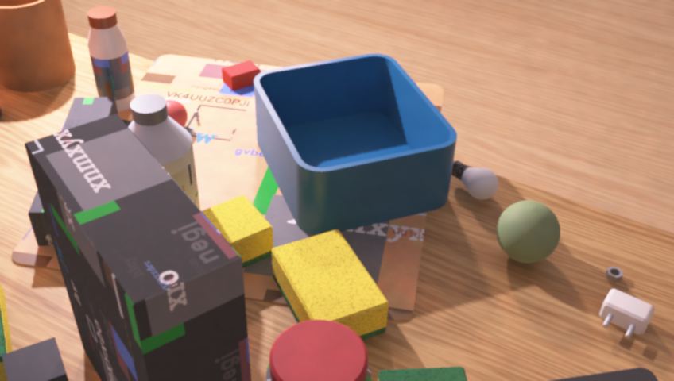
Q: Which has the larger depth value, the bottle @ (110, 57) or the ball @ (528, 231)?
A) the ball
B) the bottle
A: B
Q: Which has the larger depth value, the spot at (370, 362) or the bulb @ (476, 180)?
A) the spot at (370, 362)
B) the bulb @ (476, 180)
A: B
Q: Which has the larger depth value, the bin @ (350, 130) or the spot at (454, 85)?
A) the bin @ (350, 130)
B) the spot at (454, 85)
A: B
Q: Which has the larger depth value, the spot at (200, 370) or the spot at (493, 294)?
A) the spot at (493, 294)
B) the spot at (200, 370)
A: A
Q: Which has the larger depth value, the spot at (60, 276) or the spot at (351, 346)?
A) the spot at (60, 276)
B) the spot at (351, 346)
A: A
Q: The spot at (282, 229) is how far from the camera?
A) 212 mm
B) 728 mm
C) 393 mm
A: B
